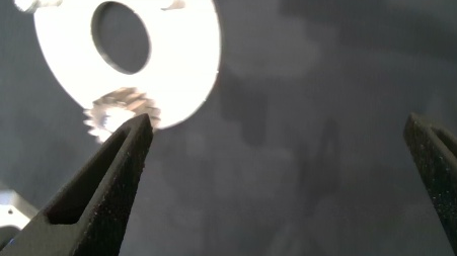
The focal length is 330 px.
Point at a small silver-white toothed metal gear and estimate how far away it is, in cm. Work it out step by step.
Pixel: (125, 103)
Edge pixels: (84, 122), (153, 104)
Span in the image = √((153 − 84)² + (122 − 104)²) = 71 px
Real span ≈ 4.9 cm
Depth = focal length × real span / span in the image = 330 × 4.9 / 71 = 22.8 cm
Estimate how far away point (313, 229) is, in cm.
26.4
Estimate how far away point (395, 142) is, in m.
0.22
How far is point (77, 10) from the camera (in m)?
0.23
